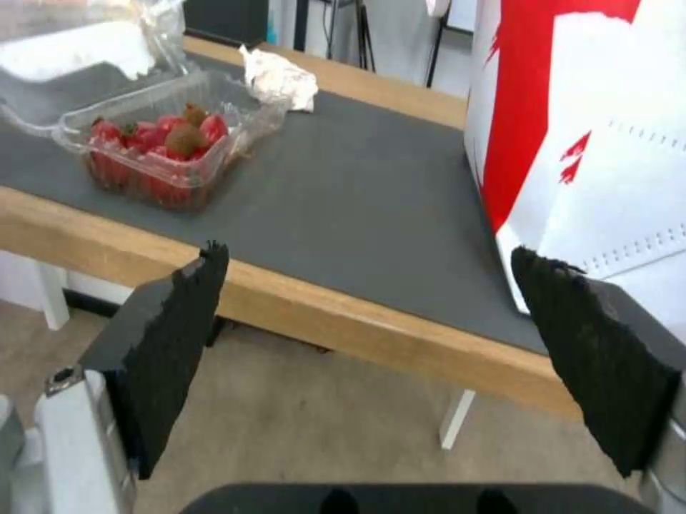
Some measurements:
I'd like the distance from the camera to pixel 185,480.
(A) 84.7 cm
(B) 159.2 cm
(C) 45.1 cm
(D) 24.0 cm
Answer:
(A)
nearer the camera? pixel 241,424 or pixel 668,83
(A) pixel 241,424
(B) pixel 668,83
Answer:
(B)
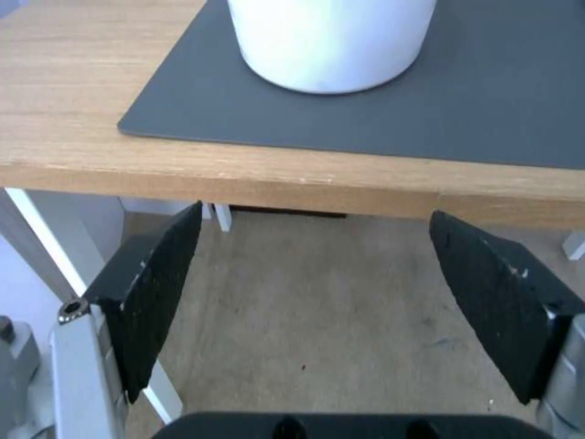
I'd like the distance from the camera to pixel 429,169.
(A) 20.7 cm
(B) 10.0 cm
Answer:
(A)
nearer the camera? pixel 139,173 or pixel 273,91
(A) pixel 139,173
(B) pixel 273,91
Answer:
(A)
